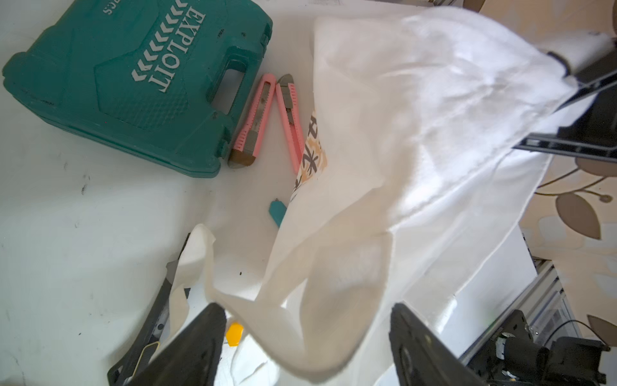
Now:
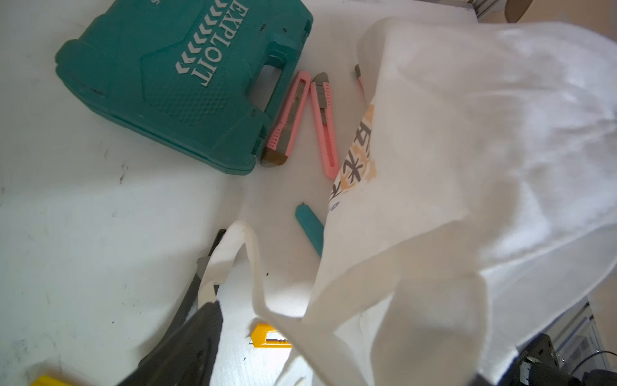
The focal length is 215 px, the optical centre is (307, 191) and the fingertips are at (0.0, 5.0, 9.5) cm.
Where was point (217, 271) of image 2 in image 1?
[186, 274]
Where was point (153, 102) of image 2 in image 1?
[109, 110]
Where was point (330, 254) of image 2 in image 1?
[281, 239]
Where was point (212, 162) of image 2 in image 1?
[175, 166]
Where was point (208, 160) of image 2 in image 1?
[171, 164]
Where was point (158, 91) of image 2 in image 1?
[114, 99]
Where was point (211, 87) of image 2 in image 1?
[169, 93]
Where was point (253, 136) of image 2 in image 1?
[215, 139]
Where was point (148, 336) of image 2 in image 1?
[118, 345]
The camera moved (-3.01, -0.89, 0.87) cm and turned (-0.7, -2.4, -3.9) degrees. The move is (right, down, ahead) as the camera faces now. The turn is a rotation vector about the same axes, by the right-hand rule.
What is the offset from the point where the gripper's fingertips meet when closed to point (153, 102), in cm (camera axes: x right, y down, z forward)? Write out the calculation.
In image 1: (109, 110)
Lens distortion: small
With the camera's turn undone = (109, 110) rotated by (0.7, 2.4, 3.9) degrees = (130, 97)
Shift in x = 130 − 153 = -23 px
Pixels from centre = 130 − 307 = -177 px
Depth = (focal length × move right − pixels from centre × move ahead) ÷ shift = (215 × (-3.01) − (-177) × 0.87) ÷ (-23) = (-647.15 − (-153.99)) ÷ (-23) = -493.16 ÷ (-23) = 21.4 cm
Right of the camera ≈ -15.4 cm
Down from the camera ≈ -8.3 cm
From the fingertips = (right, down, depth) − fingertips = (-15.4, -8.3, 21.4) − (0.0, 5.0, 9.5) = (-15.4, -13.3, 11.9) cm
Between the fingers? no
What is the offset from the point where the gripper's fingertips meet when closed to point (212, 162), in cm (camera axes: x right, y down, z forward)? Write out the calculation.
In image 1: (175, 166)
Lens distortion: small
With the camera's turn undone = (175, 166) rotated by (0.7, 2.4, 3.9) degrees = (189, 156)
Shift in x = 189 − 212 = -23 px
Pixels from centre = 189 − 307 = -118 px
Depth = (focal length × move right − pixels from centre × move ahead) ÷ shift = (215 × (-3.01) − (-118) × 0.87) ÷ (-23) = (-647.15 − (-102.66)) ÷ (-23) = -544.49 ÷ (-23) = 23.7 cm
Right of the camera = (x − centre x) × depth ÷ focal length = (212 − 307) × 23.7 ÷ 215 = -10.5 cm
Down from the camera = (y − centre y) × depth ÷ focal length = (162 − 191) × 23.7 ÷ 215 = -3.2 cm
From the fingertips = (right, down, depth) − fingertips = (-10.5, -3.2, 23.7) − (0.0, 5.0, 9.5) = (-10.5, -8.2, 14.2) cm
Between the fingers? no
